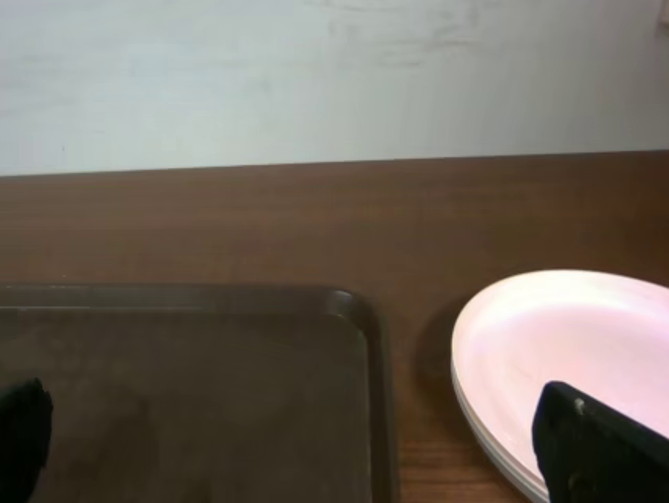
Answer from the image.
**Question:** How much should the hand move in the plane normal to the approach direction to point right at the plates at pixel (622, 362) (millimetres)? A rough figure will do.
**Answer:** 200 mm to the right and 135 mm down

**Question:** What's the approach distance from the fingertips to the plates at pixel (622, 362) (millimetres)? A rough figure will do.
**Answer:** 171 mm

